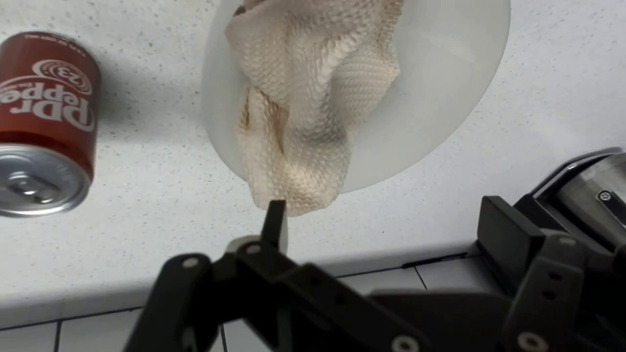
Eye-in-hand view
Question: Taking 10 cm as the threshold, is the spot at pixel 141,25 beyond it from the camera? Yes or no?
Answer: Yes.

